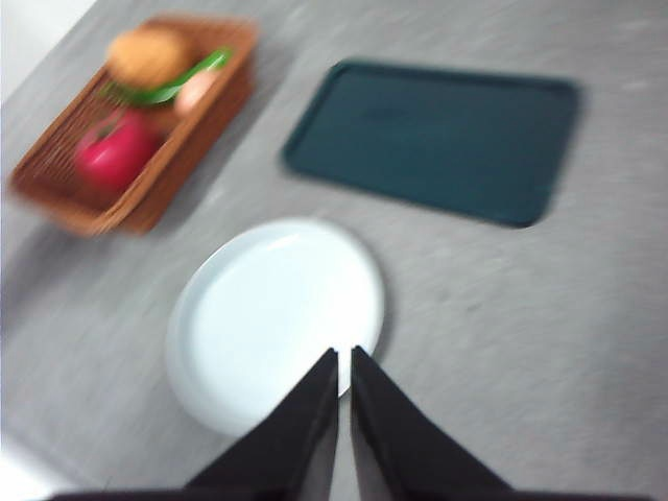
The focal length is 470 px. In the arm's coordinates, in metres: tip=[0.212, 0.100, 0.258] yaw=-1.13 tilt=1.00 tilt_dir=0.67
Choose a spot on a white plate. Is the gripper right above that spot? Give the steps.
White plate: at (273, 318)
Spot straight below the gripper: (458, 485)
Error right in the image ≈ -0.137 m
Error up in the image ≈ 0.131 m
Image right, in the arm's axes = (cos(yaw), sin(yaw)) = (cos(-1.13), sin(-1.13)) = (0.427, -0.904)
Image up, in the arm's axes = (-sin(yaw), cos(yaw)) = (0.904, 0.427)
Move = error right × image right + error up × image up = -0.137 × (0.427, -0.904) + 0.131 × (0.904, 0.427) = (0.060, 0.180) m
Target = tip + move = (0.212, 0.100) + (0.060, 0.180) = (0.272, 0.280) m
Distance to move = √(0.060² + 0.180²) = 0.190 m
Lined up (within 0.02 m)? 0.190 ≥ 0.02, so no
